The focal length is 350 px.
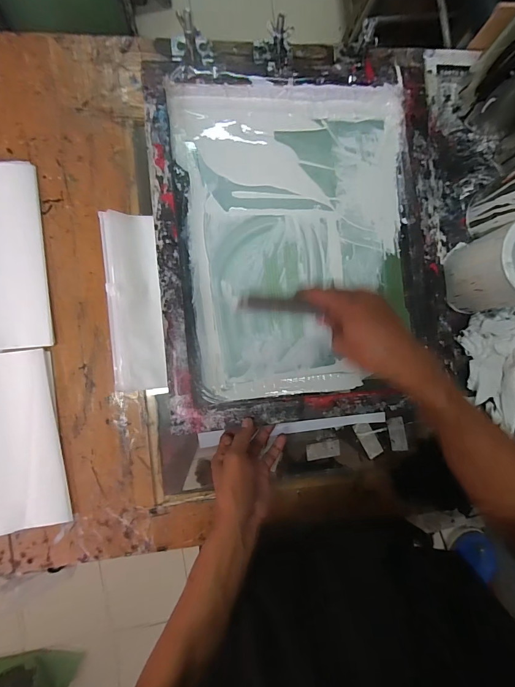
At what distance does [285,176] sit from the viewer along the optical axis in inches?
21.40

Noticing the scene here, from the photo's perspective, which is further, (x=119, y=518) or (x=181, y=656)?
(x=119, y=518)

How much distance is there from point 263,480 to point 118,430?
23.6cm

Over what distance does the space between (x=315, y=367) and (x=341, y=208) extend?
0.804 ft

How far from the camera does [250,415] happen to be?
1.536 feet

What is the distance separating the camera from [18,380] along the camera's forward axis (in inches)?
20.09

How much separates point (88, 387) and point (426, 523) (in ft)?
1.981

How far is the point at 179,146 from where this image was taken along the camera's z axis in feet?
1.757

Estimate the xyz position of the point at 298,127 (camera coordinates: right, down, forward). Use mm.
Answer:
(65, -317, 550)

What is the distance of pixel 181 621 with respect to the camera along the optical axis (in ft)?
1.104

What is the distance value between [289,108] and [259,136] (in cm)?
6.5

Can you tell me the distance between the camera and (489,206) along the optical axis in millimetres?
522

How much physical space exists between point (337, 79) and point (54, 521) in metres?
0.752

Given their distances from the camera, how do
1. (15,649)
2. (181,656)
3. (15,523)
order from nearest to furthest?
(181,656) < (15,523) < (15,649)

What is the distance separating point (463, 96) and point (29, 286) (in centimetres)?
71.4

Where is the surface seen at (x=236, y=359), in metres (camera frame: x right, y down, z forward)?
(-0.027, 0.027, 0.504)

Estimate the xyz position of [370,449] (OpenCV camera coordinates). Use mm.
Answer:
(188, 178, 553)

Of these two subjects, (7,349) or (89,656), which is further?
(89,656)

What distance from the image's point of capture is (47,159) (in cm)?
53.4

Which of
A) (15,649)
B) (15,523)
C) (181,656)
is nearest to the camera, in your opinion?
(181,656)

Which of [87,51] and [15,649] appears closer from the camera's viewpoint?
[87,51]

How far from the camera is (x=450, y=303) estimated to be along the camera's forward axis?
55.7 centimetres

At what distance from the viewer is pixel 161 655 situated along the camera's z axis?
0.327 m
